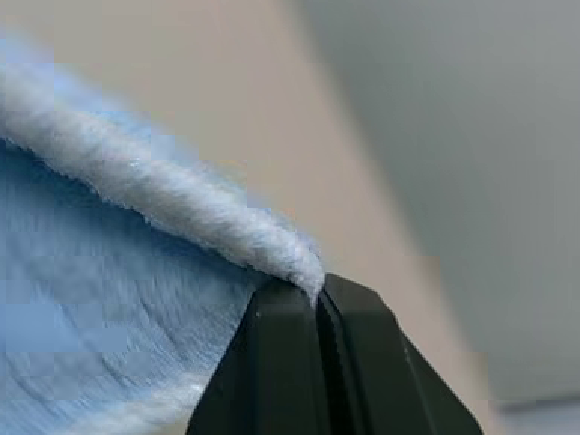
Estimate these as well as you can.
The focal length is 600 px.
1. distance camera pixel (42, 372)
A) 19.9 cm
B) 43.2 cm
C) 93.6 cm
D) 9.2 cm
D
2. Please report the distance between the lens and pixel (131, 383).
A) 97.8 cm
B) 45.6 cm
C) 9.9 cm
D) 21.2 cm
C
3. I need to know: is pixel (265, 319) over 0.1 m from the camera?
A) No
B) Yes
A
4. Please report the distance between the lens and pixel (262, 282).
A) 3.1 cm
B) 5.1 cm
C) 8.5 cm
C
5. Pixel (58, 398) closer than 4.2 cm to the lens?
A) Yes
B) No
B
